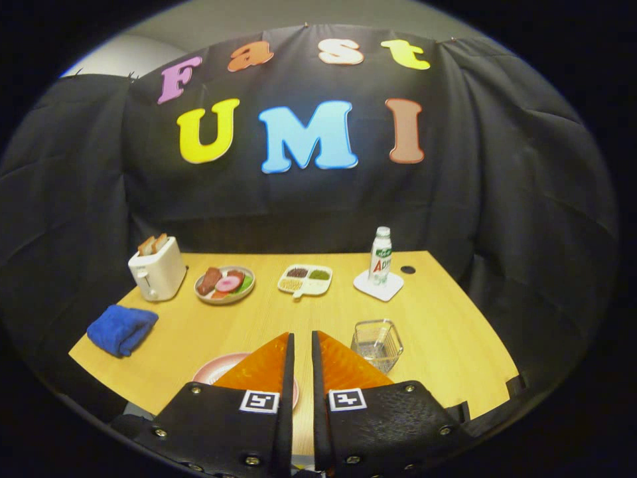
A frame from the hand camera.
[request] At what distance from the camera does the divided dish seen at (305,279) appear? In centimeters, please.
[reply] 68.3 cm
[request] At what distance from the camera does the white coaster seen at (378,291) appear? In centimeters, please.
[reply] 60.3 cm
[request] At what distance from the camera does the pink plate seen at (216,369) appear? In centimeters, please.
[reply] 32.6 cm
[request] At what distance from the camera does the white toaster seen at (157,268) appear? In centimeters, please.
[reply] 52.7 cm
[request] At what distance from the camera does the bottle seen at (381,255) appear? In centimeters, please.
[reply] 58.6 cm
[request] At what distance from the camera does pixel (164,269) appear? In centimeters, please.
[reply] 55.8 cm
